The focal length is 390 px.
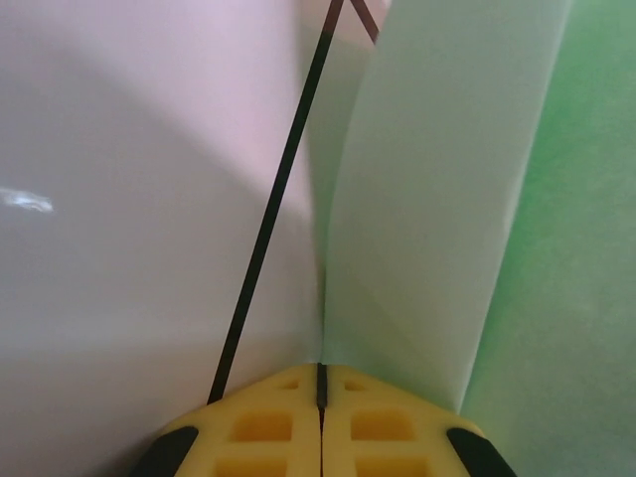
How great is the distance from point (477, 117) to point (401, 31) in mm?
21

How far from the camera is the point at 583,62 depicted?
0.182 ft

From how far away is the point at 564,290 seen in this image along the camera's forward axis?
0.064 meters

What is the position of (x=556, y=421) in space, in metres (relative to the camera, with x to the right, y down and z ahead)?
(0.042, 0.031, 0.067)

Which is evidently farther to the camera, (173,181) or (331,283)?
(331,283)

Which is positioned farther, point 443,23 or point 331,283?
point 331,283

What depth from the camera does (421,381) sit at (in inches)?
3.07

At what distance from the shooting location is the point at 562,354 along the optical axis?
0.066 meters

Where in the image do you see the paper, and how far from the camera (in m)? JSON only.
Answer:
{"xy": [427, 199], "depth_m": 0.069}

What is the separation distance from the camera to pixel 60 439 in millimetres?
49

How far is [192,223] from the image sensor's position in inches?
2.36

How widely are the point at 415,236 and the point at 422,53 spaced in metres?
0.031

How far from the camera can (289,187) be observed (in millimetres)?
79

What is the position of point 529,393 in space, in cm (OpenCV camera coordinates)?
(3.8, 2.7, 6.9)

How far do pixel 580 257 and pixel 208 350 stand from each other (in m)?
0.064

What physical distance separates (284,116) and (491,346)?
0.187 ft

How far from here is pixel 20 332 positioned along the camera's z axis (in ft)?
0.140
